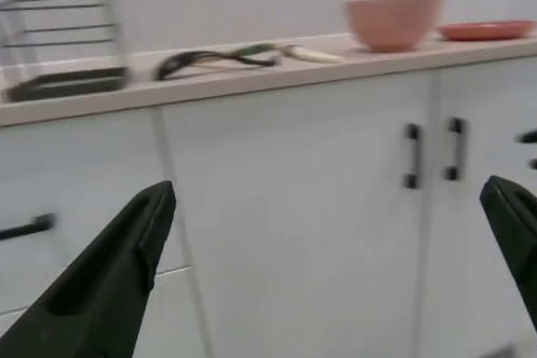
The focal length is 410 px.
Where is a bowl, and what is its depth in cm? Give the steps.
Position in the image: (391, 23)
Edge pixels: (349, 27), (435, 22)
Size in pixels = sqrt((435 - 349)^2 + (27 - 22)^2) = 86 px
Physical size ≈ 13.1 cm
Depth = focal length * physical size / size in pixels = 410 * 13.1 / 86 = 62.5 cm
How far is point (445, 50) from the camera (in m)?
0.600
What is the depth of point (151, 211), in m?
0.113
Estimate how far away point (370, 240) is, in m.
0.682
